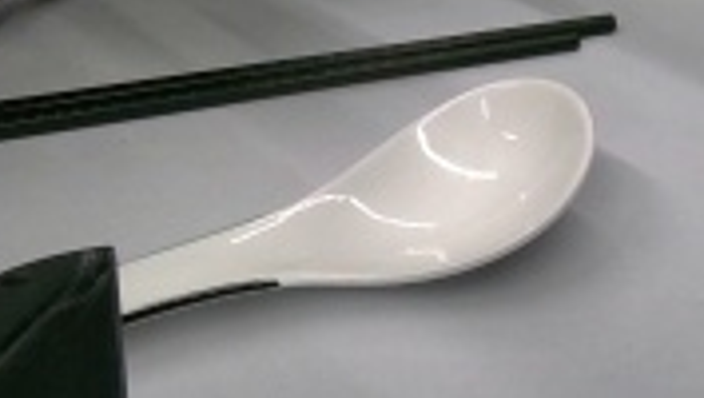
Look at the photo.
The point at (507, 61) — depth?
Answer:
21.3 centimeters.
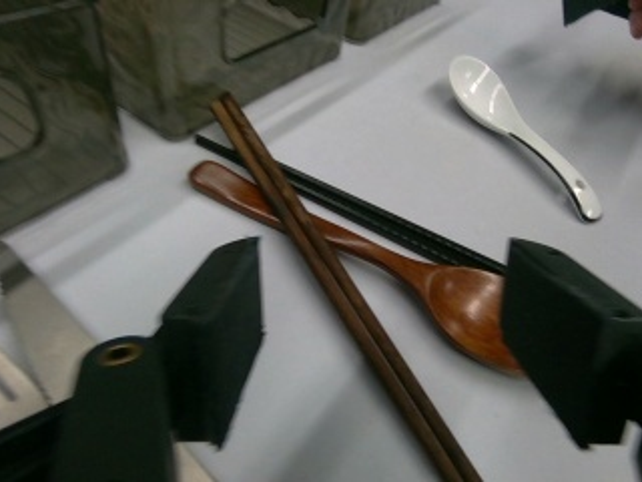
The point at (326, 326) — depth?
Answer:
17.0 centimeters.
